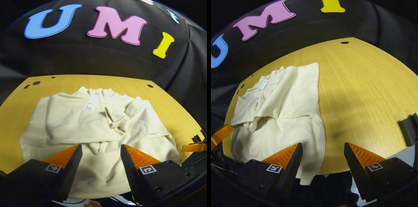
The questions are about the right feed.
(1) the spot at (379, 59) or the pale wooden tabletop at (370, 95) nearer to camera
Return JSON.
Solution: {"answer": "pale wooden tabletop at (370, 95)"}
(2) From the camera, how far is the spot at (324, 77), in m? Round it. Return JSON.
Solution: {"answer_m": 0.31}
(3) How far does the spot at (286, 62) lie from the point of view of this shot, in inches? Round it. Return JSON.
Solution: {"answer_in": 20}
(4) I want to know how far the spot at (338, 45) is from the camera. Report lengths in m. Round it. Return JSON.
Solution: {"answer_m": 0.45}
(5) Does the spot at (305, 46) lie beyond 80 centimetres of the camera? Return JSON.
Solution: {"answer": false}
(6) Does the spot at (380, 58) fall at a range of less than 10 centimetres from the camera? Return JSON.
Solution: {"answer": false}
